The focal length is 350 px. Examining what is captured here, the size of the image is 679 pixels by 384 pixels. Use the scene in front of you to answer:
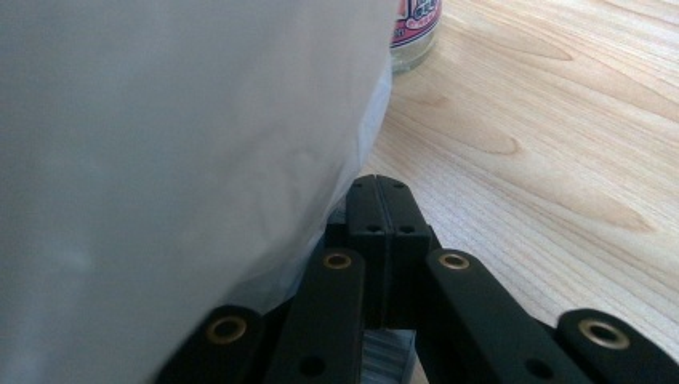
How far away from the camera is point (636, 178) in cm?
13.0

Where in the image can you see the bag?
(176, 144)

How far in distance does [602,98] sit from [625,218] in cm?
6.2

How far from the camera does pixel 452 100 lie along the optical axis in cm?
16.9

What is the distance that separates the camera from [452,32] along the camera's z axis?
19.7 centimetres

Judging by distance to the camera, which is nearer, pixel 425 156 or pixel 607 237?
pixel 607 237

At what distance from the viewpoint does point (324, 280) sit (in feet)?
0.216

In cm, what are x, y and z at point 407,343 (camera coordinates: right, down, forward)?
(1.8, 3.9, 8.9)

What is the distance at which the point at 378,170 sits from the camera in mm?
154

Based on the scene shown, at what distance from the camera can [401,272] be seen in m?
0.078

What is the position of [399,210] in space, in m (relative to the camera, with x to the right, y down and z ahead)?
(0.015, 0.005, 0.087)

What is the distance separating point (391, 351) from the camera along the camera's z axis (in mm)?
88

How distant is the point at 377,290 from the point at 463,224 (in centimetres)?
6.7

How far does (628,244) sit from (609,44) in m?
0.111

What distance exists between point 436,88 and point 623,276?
0.361 feet

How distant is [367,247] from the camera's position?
0.255 ft

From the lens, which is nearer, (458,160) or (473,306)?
(473,306)

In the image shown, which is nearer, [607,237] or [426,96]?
[607,237]
